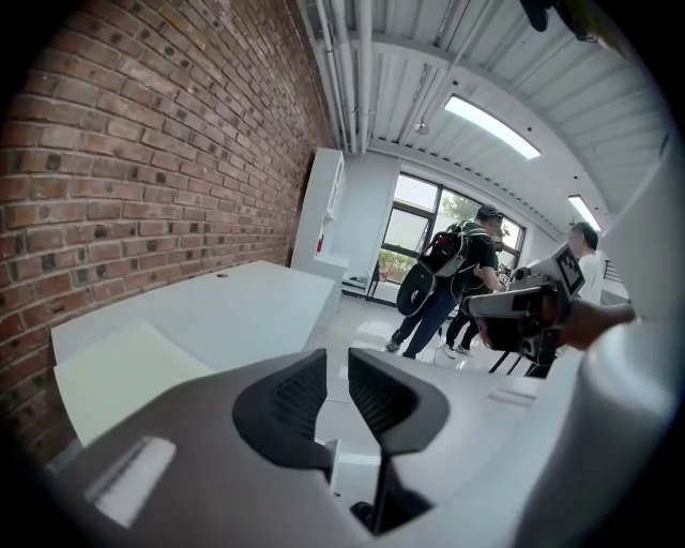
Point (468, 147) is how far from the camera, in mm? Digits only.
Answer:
1684
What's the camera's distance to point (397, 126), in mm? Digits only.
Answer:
1881
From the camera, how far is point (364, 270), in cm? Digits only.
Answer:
290.1
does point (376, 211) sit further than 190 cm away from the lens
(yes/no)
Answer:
yes
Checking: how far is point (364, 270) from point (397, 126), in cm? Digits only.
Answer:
244.5
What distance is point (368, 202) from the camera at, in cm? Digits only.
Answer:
265.7
